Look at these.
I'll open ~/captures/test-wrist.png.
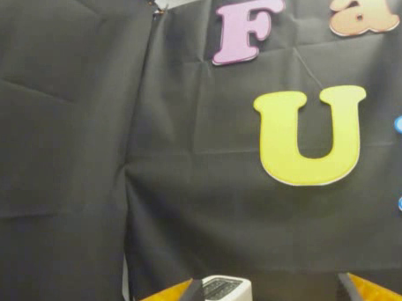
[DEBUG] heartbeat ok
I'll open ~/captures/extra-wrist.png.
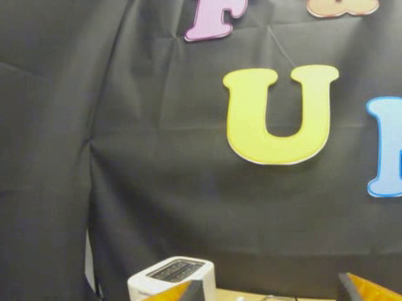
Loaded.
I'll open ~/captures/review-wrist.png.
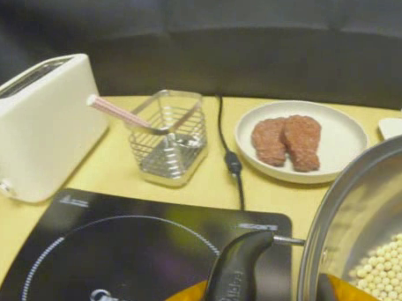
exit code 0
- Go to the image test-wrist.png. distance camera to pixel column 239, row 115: 94 centimeters
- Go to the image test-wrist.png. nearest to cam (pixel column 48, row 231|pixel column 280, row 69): pixel column 48, row 231
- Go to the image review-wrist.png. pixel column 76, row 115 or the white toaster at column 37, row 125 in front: the white toaster at column 37, row 125
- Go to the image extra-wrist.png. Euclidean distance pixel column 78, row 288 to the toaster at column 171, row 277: 49 centimeters
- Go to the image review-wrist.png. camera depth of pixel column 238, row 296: 10 centimeters
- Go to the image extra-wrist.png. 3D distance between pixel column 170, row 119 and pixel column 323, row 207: 58 centimeters
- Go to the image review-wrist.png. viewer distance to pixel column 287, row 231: 24 centimeters
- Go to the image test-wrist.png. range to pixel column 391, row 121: 69 centimeters
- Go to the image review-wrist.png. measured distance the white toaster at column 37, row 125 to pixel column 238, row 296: 37 centimeters
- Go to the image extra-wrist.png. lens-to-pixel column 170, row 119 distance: 95 centimeters
